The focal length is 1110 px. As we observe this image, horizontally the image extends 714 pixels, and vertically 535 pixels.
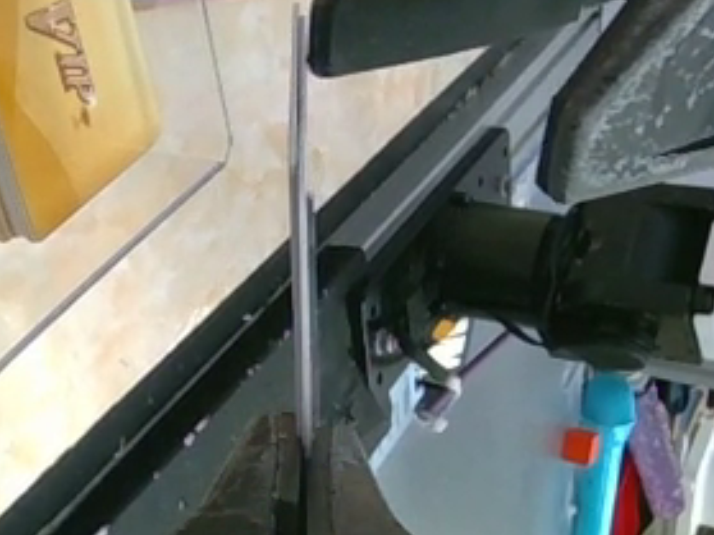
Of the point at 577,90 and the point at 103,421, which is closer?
the point at 577,90

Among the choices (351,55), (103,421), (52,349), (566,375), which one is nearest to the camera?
(351,55)

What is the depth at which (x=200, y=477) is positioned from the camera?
43.1 centimetres

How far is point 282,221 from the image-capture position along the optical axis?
457 millimetres

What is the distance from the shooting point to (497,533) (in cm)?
82.2

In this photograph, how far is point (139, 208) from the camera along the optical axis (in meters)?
0.367

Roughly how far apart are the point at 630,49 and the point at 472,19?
0.054 meters

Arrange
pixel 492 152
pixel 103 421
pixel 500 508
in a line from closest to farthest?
pixel 103 421 < pixel 492 152 < pixel 500 508

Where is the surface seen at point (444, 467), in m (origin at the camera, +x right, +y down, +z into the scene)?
(0.053, 0.125, 0.691)

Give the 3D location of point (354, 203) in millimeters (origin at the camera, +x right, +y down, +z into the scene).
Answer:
(-2, -29, 519)

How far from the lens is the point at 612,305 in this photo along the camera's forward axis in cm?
52.8

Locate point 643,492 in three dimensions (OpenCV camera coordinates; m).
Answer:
(0.288, 0.228, 1.125)

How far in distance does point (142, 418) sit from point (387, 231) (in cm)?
19.2

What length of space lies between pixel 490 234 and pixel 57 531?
298 mm

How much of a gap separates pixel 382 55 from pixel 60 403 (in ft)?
0.714

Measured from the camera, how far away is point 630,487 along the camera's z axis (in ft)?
3.598

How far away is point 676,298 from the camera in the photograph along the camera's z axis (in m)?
0.516

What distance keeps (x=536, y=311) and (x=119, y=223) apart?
26.6 centimetres

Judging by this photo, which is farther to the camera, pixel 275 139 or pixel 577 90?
pixel 275 139

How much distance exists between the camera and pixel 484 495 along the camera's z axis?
0.777m

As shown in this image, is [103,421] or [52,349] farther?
[103,421]

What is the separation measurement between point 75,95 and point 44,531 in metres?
0.156

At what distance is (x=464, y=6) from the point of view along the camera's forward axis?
176mm
